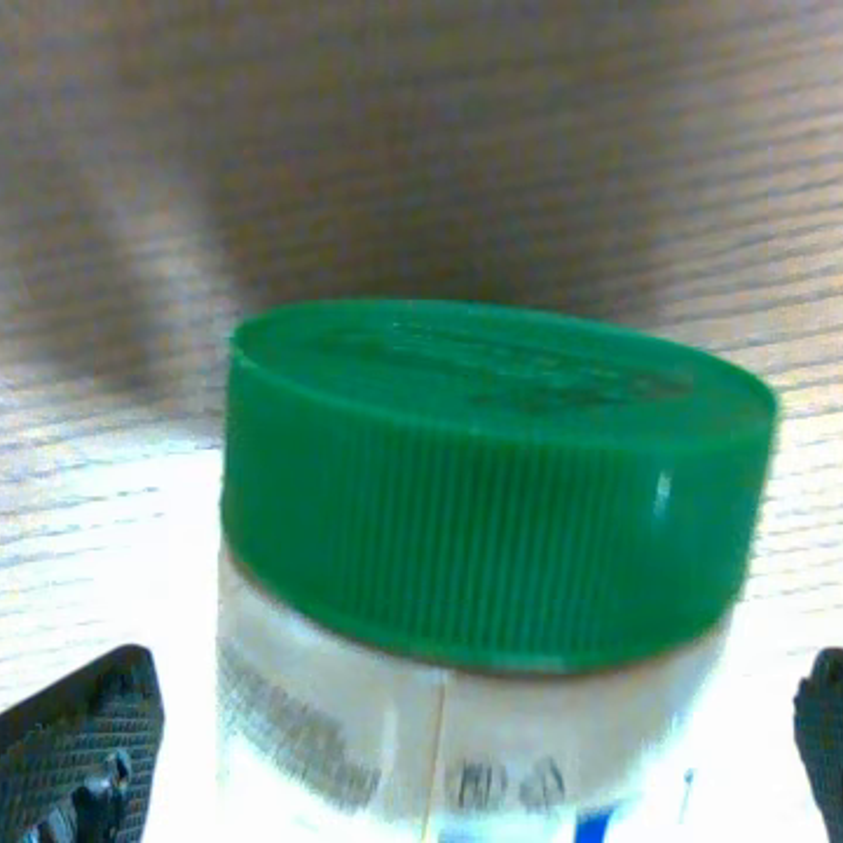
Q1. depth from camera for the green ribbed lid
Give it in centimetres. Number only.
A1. 7

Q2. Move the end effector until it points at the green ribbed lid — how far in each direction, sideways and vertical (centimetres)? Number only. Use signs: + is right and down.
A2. +0, -4

